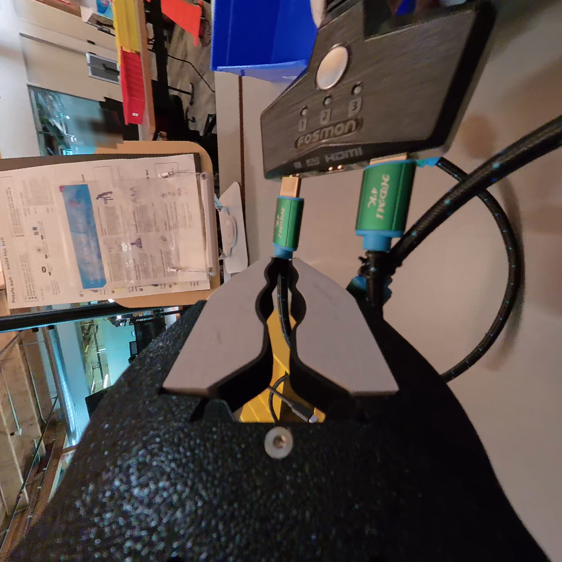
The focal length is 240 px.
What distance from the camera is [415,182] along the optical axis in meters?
0.24

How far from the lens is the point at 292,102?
11.6 centimetres

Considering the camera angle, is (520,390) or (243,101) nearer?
(520,390)

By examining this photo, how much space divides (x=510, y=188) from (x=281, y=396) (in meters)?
0.31

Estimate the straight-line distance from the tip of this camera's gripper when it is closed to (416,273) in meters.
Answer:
0.17

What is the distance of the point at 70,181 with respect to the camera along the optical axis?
475mm

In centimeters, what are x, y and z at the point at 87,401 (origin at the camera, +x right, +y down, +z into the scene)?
(-125.7, 78.0, 153.0)

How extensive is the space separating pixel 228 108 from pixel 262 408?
27.61 inches

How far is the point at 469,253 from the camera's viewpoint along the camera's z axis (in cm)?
20.5

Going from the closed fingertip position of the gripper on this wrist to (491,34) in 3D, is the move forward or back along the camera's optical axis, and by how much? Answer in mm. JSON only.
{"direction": "back", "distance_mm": 73}

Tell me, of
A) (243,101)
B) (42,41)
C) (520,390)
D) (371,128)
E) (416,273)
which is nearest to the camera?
(371,128)

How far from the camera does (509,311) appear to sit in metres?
0.18

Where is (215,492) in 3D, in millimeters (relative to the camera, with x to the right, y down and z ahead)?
(-12, 38, 42)

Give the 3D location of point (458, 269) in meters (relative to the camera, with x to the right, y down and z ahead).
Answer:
(0.161, -0.011, 0.213)

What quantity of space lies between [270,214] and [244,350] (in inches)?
17.00

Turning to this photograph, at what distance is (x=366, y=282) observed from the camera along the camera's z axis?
10.2 centimetres

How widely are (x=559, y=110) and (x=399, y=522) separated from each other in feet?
0.83

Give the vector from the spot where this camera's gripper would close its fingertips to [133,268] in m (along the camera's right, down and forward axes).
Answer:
(-0.315, -0.016, 0.361)

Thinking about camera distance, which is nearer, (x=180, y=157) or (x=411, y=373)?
(x=411, y=373)

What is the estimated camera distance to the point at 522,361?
18.4 cm

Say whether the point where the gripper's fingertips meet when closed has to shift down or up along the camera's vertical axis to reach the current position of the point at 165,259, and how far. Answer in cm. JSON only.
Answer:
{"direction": "up", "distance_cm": 3.6}

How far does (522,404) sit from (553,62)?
244 mm

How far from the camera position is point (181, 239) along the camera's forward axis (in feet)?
1.65

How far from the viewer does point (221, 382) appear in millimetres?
64

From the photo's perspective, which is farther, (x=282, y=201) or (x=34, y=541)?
(x=282, y=201)

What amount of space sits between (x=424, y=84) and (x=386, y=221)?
0.04 meters

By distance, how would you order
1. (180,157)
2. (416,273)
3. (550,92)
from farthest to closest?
(180,157), (416,273), (550,92)
